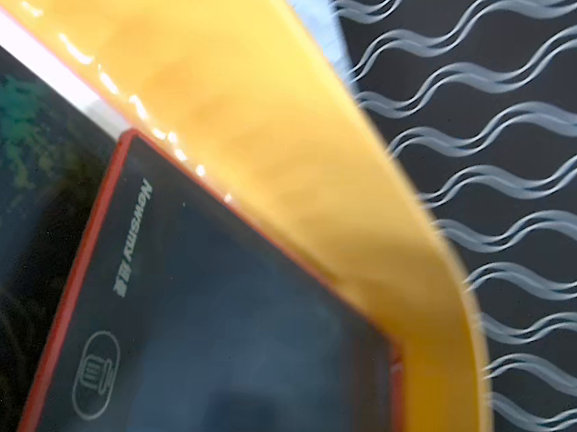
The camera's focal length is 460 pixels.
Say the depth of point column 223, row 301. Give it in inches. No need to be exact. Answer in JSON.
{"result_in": 7}
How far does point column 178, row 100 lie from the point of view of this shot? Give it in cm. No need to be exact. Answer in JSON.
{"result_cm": 17}
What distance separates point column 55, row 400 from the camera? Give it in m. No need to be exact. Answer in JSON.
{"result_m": 0.10}
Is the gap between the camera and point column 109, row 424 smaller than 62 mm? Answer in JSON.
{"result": false}
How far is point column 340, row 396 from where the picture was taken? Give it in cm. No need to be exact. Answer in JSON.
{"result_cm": 23}
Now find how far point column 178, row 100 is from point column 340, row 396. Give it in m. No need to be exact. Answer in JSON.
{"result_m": 0.15}
